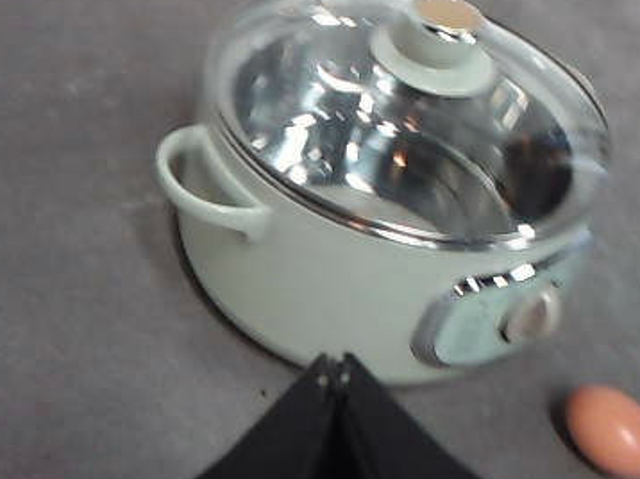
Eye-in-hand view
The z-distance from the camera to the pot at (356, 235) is thirty-eight centimetres.
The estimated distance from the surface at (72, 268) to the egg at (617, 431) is thirty-four centimetres.
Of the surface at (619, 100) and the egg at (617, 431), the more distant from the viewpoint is the surface at (619, 100).
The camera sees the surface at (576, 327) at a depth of fifty-six centimetres.
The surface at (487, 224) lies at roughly fifty-five centimetres from the camera.
